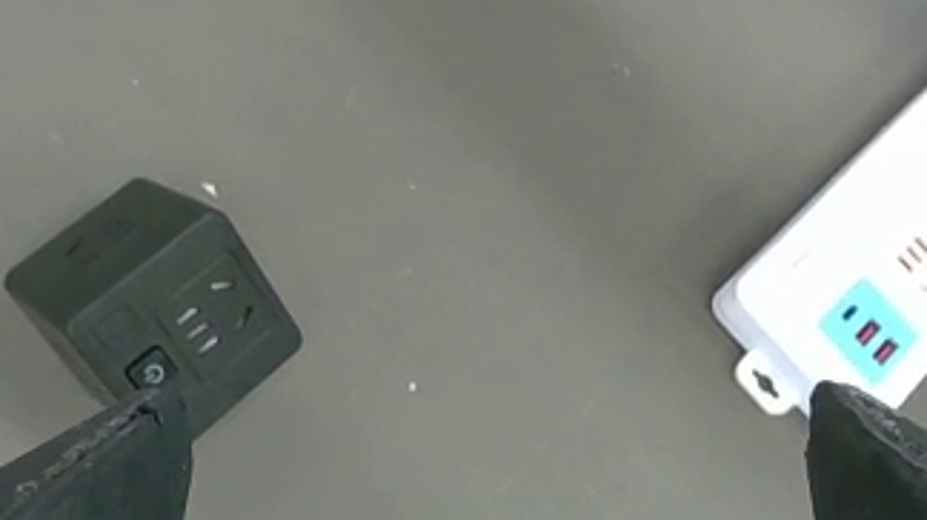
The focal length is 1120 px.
the white plug block seen at (888, 267) left/right from fingers - Right by 15.9 centimetres.
the white plug block seen at (888, 267) depth along approach from fingertips - 21.1 centimetres.
